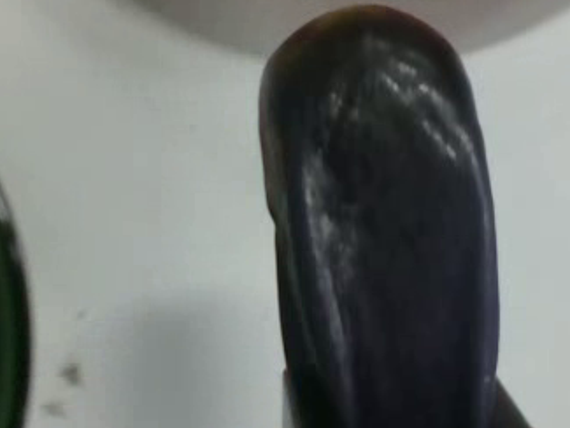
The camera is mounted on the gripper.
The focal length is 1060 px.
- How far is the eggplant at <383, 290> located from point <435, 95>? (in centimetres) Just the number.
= 3.0
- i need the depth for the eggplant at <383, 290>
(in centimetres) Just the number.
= 15.4
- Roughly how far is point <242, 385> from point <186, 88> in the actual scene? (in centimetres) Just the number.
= 9.3
